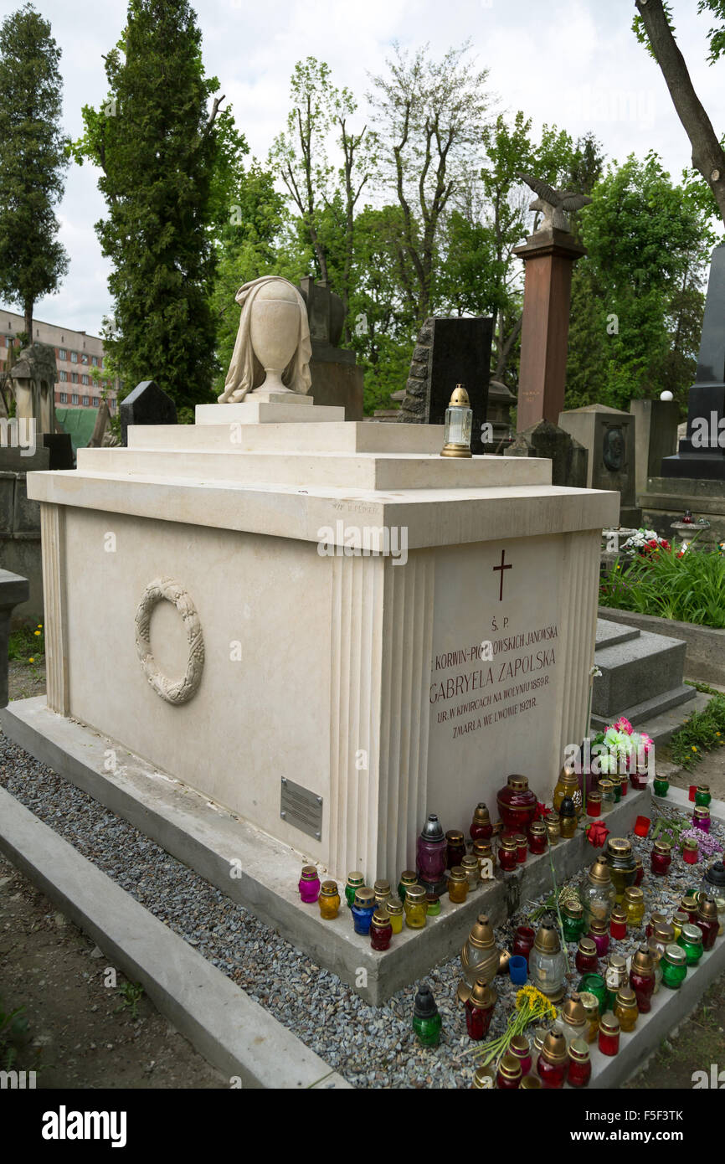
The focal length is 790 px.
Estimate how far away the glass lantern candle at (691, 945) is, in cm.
308.2
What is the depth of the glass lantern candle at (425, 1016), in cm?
266.2
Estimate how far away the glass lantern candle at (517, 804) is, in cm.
359.0
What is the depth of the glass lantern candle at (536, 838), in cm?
356.4
